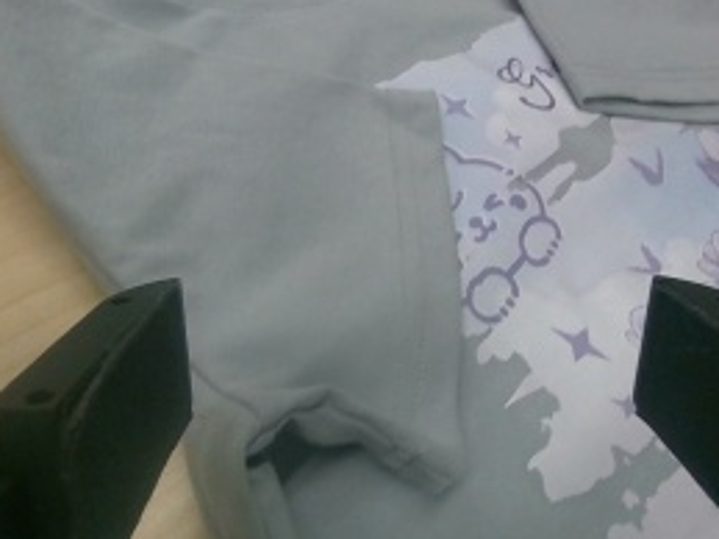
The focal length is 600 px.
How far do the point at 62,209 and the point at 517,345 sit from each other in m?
0.133

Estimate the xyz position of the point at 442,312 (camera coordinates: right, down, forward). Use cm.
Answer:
(2.4, 1.3, 17.5)

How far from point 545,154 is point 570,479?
113 millimetres

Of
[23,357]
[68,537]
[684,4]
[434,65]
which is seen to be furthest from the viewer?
[684,4]

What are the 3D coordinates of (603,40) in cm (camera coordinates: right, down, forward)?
(10.4, -9.7, 25.6)

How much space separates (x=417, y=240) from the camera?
0.615ft

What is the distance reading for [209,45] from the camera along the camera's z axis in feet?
0.751

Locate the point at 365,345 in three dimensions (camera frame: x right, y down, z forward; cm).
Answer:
(0.1, 2.0, 16.1)

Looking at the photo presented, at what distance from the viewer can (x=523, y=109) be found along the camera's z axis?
0.225 meters

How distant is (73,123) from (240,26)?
3.51 inches

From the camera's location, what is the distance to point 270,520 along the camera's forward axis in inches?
4.61

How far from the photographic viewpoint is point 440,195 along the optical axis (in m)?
0.199

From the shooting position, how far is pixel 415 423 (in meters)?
0.142

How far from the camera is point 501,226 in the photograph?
0.197 metres

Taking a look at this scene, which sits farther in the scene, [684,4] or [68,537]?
[684,4]

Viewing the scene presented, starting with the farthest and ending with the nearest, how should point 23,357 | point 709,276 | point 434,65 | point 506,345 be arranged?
point 434,65, point 709,276, point 506,345, point 23,357

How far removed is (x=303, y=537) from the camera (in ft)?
0.455

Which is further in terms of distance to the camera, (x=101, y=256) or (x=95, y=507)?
(x=101, y=256)

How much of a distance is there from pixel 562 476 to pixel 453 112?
0.129m

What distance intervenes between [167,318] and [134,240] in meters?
0.081

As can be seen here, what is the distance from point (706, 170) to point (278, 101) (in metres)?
0.165

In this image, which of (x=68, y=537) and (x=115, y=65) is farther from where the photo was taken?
(x=115, y=65)

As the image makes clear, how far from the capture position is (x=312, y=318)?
166 mm
